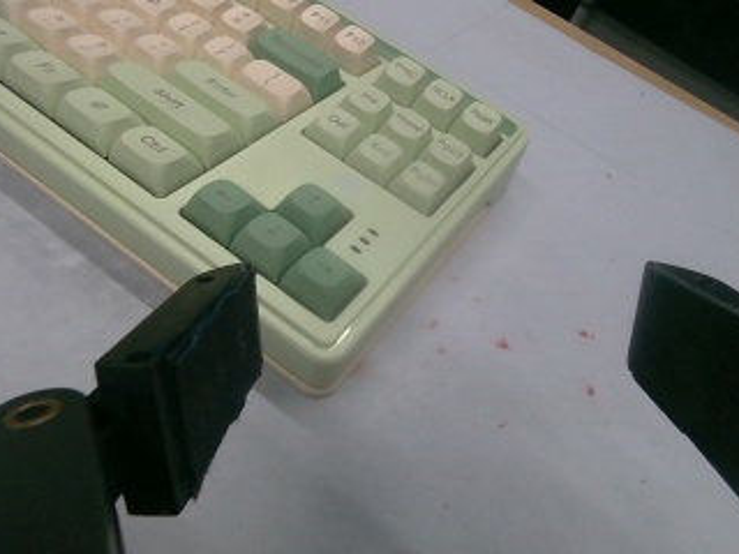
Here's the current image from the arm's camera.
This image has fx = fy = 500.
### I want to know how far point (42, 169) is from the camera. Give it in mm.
163 mm

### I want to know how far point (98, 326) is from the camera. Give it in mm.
150 mm

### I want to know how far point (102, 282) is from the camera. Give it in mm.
158 mm

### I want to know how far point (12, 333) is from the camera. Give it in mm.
142 mm

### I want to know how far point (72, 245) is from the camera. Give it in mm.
164 mm

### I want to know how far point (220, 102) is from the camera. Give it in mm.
178 mm

